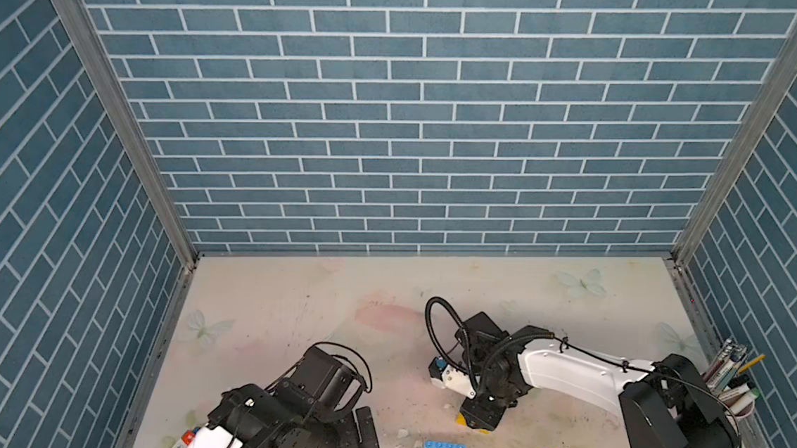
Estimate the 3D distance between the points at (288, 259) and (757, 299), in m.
1.004
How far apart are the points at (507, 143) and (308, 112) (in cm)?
39.5
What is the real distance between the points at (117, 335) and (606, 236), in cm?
107.6
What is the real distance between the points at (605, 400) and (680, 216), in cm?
78.9
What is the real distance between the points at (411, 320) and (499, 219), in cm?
31.5
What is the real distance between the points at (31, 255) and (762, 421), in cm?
129.9
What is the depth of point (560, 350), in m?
0.657
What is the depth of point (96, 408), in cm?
92.0
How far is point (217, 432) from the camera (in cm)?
50.1
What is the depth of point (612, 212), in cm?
118.3
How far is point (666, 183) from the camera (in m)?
1.125
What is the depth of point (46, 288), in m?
0.788
